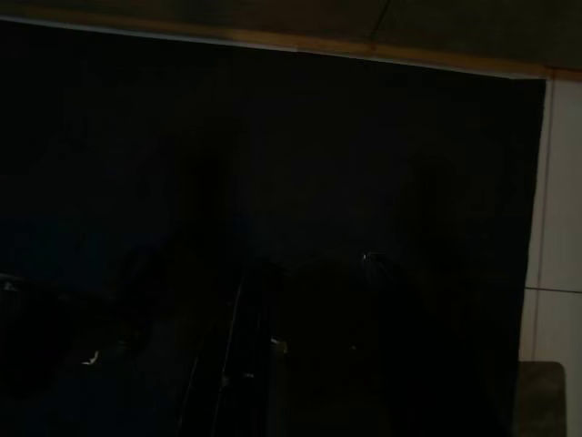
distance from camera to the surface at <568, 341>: 70 cm
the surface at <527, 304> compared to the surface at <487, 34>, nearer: The surface at <487, 34>
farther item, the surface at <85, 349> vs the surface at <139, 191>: The surface at <139, 191>
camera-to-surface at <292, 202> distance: 66 cm
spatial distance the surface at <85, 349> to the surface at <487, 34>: 69 cm
